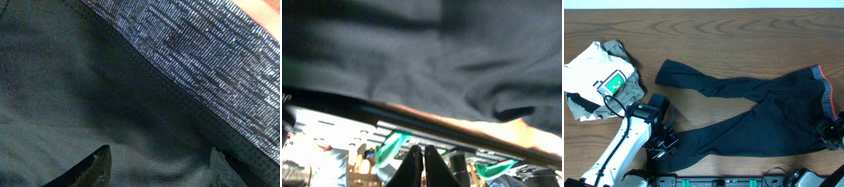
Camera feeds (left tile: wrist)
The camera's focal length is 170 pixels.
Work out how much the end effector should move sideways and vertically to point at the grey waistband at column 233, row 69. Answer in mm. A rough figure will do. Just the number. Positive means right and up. (34, 48)
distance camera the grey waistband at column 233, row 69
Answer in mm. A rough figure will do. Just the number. 82
